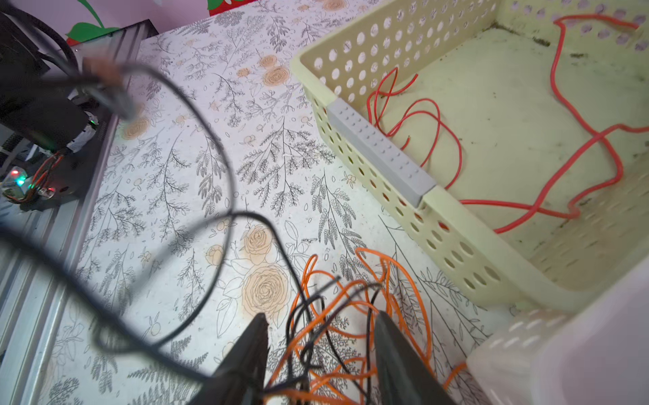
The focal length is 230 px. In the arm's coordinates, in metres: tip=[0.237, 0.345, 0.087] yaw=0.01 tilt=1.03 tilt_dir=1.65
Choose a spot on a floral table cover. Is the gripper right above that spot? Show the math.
Floral table cover: at (226, 56)
Spot straight below the gripper: (332, 335)
Gap right in the picture ≈ -0.153 m
Gap up in the picture ≈ 0.360 m
Picture right, in the arm's axes = (cos(yaw), sin(yaw)) = (cos(0.01), sin(0.01)) = (1.000, 0.010)
Picture up, in the arm's axes = (-sin(yaw), cos(yaw)) = (-0.010, 1.000)
Move = gap right * picture right + gap up * picture up = -0.153 * (1.000, 0.010) + 0.360 * (-0.010, 1.000) = (-0.157, 0.358) m
Target = tip + move = (0.237, 0.345) + (-0.157, 0.358) = (0.080, 0.703) m
Length of the move = sqrt((-0.157)^2 + 0.358^2) = 0.391 m
Lined up (within 0.02 m)? 0.391 >= 0.02, so no
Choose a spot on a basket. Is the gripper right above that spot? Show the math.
Basket: at (478, 49)
Spot straight below the gripper: (332, 335)
Gap right in the picture ≈ 0.183 m
Gap up in the picture ≈ 0.268 m
Picture right, in the arm's axes = (cos(yaw), sin(yaw)) = (cos(0.01), sin(0.01)) = (1.000, 0.010)
Picture up, in the arm's axes = (-sin(yaw), cos(yaw)) = (-0.010, 1.000)
Move = gap right * picture right + gap up * picture up = 0.183 * (1.000, 0.010) + 0.268 * (-0.010, 1.000) = (0.180, 0.270) m
Target = tip + move = (0.237, 0.345) + (0.180, 0.270) = (0.417, 0.615) m
Length of the move = sqrt(0.180^2 + 0.270^2) = 0.324 m
Lined up (within 0.02 m)? 0.324 >= 0.02, so no
